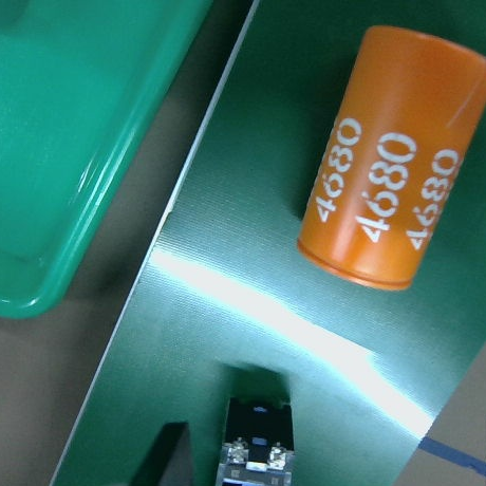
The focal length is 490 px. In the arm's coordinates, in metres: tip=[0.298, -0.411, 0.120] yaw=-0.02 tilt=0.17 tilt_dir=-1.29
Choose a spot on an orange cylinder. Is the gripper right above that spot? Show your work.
Orange cylinder: at (418, 89)
Where the gripper would land: (320, 348)
Error right in the picture ≈ 0.025 m
Error up in the picture ≈ 0.106 m
Picture right, in the arm's axes = (cos(yaw), sin(yaw)) = (cos(-0.02), sin(-0.02)) = (1.000, -0.020)
Picture up, in the arm's axes = (-sin(yaw), cos(yaw)) = (0.020, 1.000)
Move = error right · picture right + error up · picture up = 0.025 · (1.000, -0.020) + 0.106 · (0.020, 1.000) = (0.027, 0.105) m
New position = tip + move = (0.298, -0.411) + (0.027, 0.105) = (0.325, -0.306) m
Length of the move = √(0.027² + 0.105²) = 0.108 m
Lined up (within 0.02 m)? 0.108 ≥ 0.02, so no
